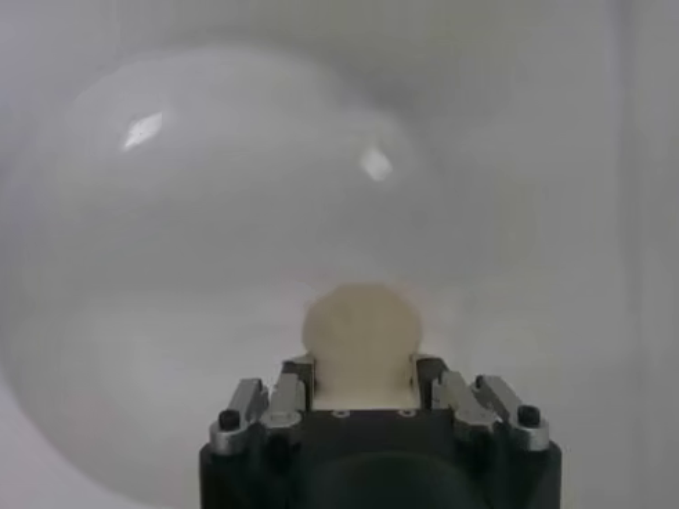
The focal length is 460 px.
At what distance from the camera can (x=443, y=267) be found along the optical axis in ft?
1.201

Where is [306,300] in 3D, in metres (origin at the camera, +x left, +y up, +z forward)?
(0.024, -0.034, 0.337)

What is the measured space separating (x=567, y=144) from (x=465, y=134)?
10.6cm

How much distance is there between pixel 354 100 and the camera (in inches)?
13.11

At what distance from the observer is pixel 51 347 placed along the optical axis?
0.286m

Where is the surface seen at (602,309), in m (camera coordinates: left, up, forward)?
(-0.249, -0.052, 0.426)

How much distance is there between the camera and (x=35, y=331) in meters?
0.283

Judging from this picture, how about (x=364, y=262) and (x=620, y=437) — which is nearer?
(x=364, y=262)

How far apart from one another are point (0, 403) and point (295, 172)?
245 millimetres

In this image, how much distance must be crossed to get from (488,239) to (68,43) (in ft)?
1.120

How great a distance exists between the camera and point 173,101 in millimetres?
302

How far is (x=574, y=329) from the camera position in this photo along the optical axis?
0.417 m

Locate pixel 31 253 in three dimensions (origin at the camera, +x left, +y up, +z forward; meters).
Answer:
(0.192, 0.000, 0.283)

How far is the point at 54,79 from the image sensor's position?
0.973ft

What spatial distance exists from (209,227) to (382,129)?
144mm

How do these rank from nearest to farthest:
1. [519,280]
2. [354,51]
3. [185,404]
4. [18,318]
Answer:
[18,318], [185,404], [354,51], [519,280]

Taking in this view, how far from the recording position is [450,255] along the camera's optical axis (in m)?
0.368

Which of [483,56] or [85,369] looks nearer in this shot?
[85,369]

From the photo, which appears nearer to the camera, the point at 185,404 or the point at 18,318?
the point at 18,318

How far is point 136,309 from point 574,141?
393mm

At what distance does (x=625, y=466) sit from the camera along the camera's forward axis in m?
0.437

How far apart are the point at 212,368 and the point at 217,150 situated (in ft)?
0.501

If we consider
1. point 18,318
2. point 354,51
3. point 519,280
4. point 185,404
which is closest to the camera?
point 18,318
